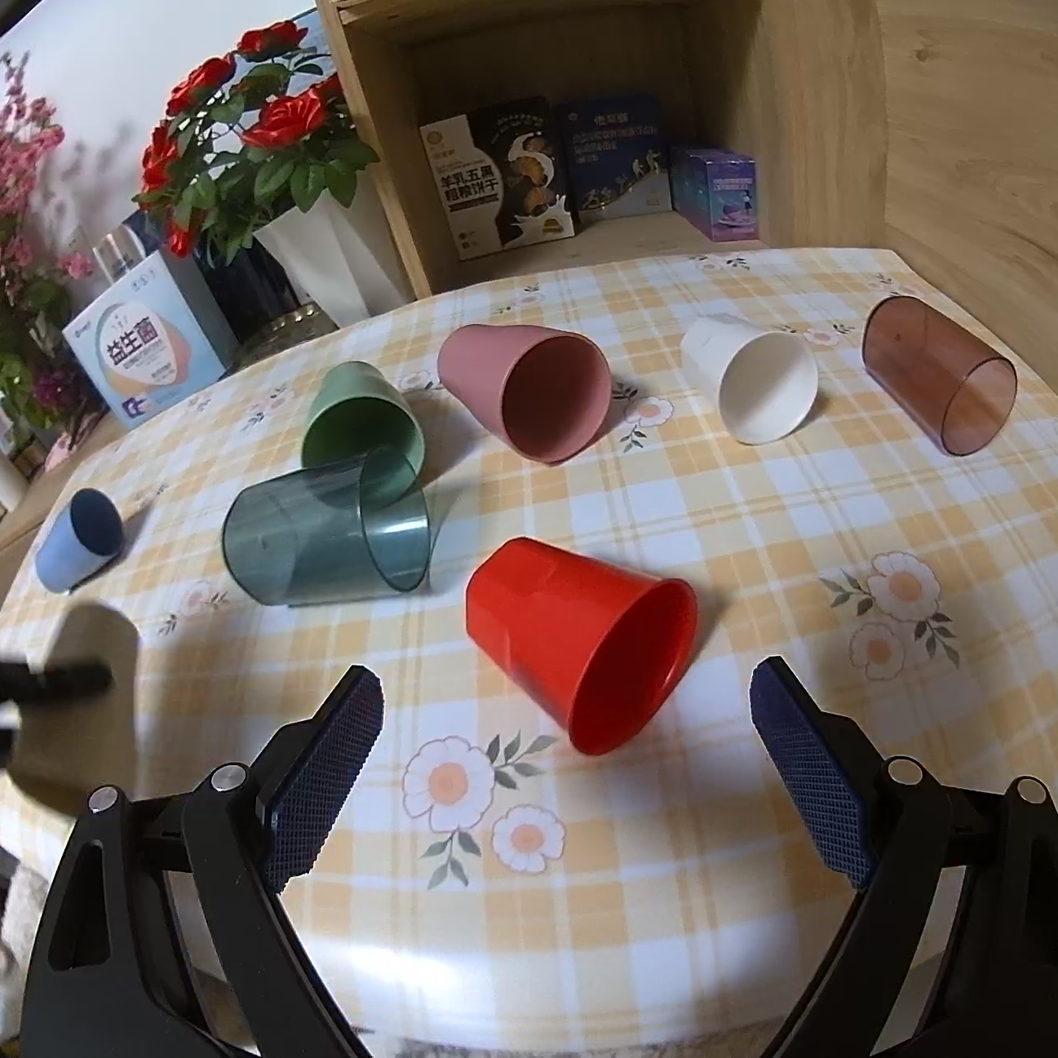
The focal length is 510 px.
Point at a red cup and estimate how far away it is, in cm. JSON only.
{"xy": [595, 639], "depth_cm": 13.9}
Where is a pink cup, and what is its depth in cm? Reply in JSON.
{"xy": [536, 386], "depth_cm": 29.8}
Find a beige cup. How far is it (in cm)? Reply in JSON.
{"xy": [758, 374], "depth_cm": 26.2}
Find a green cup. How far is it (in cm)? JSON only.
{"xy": [359, 411], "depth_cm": 28.3}
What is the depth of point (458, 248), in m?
0.627
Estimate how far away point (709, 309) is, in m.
0.376
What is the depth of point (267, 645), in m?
0.236
